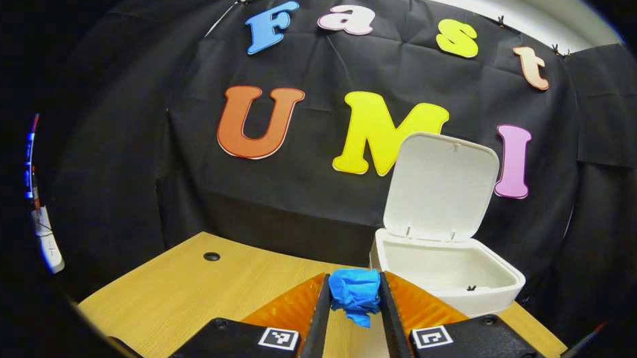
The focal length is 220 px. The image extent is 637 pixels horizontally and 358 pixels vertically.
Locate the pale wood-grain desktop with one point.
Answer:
(183, 288)

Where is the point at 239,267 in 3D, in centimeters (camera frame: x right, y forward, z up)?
(-23.0, 53.4, -27.4)

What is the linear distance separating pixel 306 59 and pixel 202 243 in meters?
0.760

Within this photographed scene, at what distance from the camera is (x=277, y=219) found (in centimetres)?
65.4

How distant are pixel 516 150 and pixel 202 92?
3.635 ft

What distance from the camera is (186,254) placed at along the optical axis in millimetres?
528

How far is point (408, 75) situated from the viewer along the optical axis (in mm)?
587

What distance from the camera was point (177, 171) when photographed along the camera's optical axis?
2.175ft

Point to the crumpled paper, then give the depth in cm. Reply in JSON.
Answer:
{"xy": [355, 293], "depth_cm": 11.2}

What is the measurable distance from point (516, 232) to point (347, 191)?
2.159ft

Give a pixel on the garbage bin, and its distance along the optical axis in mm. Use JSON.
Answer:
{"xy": [451, 275], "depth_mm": 285}

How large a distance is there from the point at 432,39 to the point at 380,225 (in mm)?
787

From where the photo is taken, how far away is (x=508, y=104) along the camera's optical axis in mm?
511

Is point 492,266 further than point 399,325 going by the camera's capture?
Yes

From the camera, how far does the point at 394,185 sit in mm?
304

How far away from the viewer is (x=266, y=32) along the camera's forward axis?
0.622m

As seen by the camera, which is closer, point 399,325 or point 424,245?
point 399,325

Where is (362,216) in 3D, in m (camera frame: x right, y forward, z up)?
(0.129, 0.623, -0.126)

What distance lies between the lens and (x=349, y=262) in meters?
0.641

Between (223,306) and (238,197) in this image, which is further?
(238,197)
